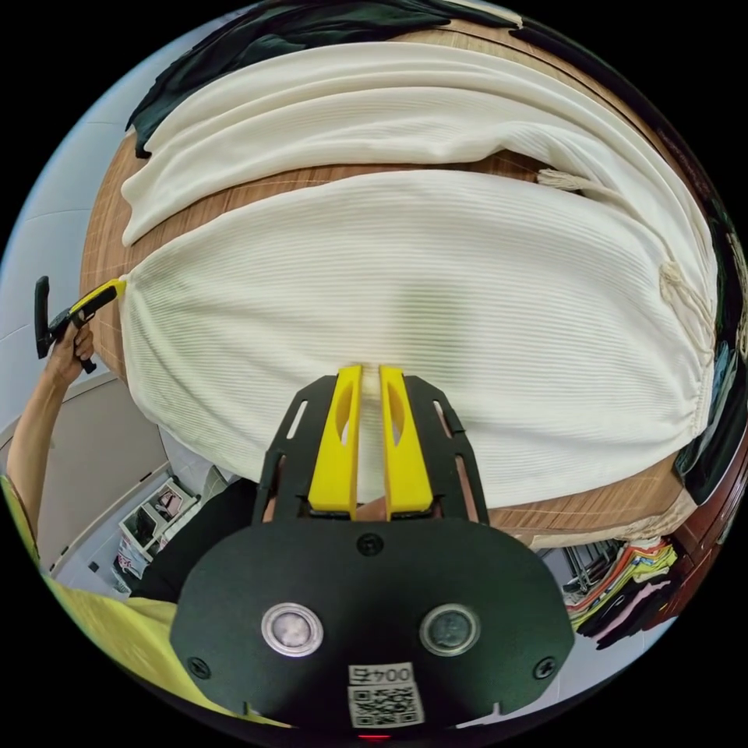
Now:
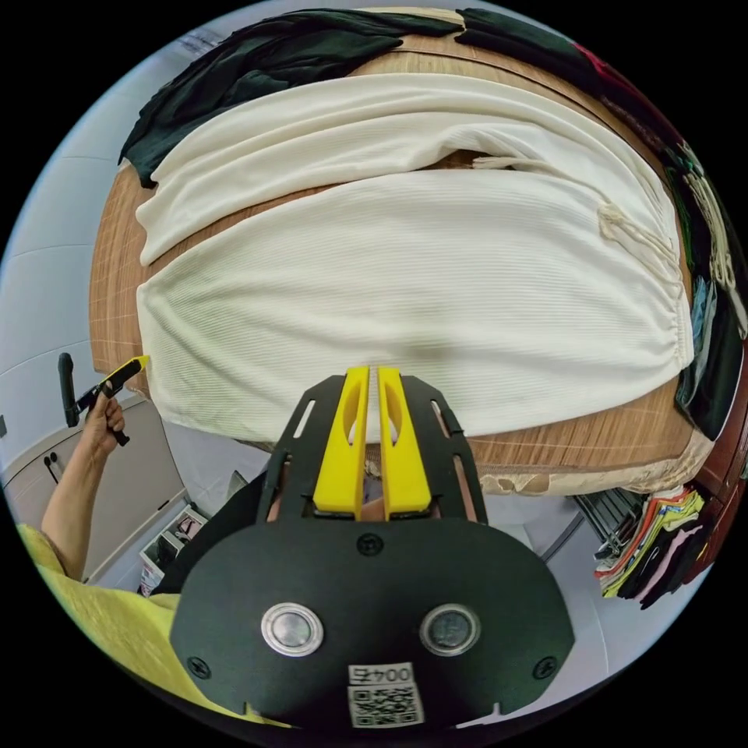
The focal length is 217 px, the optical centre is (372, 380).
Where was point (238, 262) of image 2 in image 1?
[216, 269]
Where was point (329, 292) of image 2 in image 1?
[326, 327]
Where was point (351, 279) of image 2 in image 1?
[356, 313]
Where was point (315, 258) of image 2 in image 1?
[310, 277]
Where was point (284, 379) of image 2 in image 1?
[265, 421]
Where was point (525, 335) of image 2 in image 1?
[560, 410]
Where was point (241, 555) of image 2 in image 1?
on the gripper
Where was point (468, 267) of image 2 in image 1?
[514, 319]
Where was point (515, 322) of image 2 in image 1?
[553, 394]
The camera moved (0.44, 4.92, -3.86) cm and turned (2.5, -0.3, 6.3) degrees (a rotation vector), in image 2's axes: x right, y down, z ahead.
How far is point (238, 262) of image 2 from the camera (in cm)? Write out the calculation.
In image 1: (216, 269)
Lens distortion: too large to triangulate
Depth: about 17.0 cm
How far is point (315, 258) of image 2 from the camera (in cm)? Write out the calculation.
In image 1: (310, 277)
Lens distortion: too large to triangulate
Depth: about 16.2 cm
